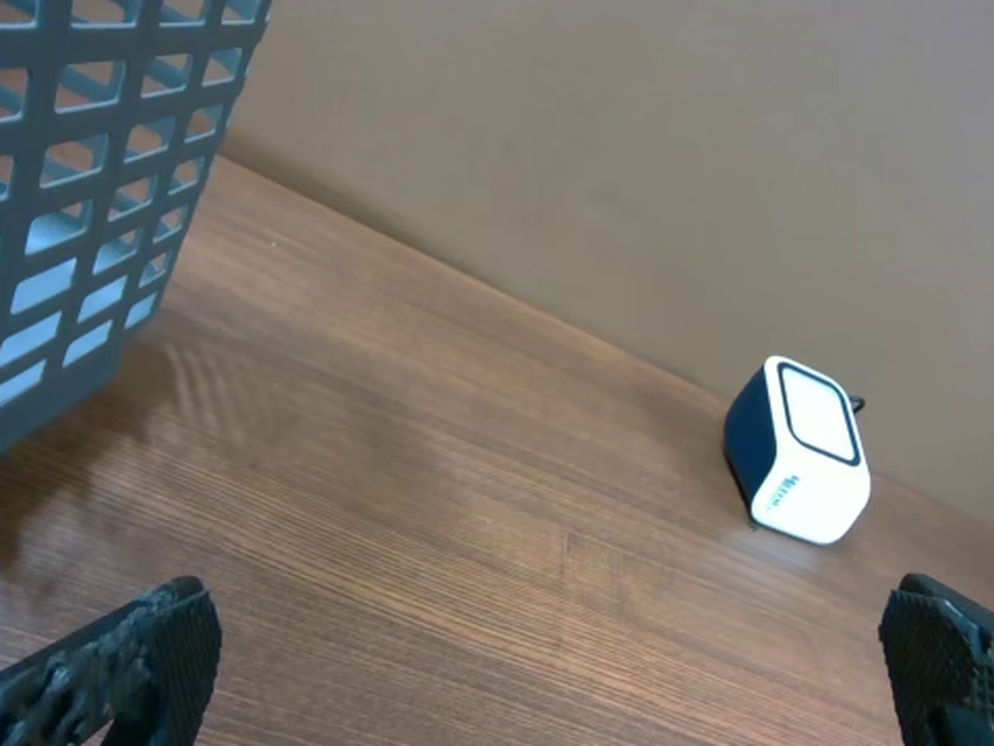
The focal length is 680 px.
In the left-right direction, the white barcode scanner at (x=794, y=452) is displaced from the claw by 17.0 cm to the right.
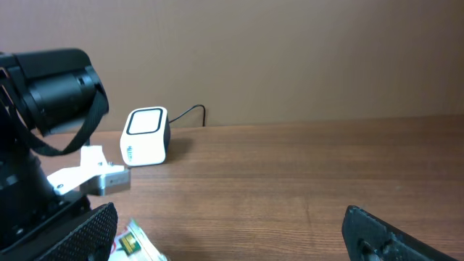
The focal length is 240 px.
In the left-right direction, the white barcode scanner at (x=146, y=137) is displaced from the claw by 17.1 cm to the left.
